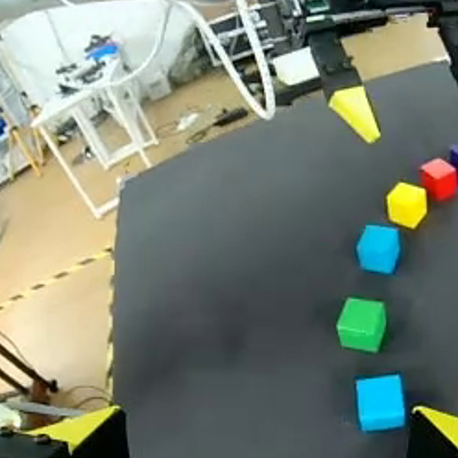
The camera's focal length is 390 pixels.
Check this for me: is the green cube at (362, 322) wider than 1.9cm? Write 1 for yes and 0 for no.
1
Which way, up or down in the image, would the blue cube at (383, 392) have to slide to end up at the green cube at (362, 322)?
up
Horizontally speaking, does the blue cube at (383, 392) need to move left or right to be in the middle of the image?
left
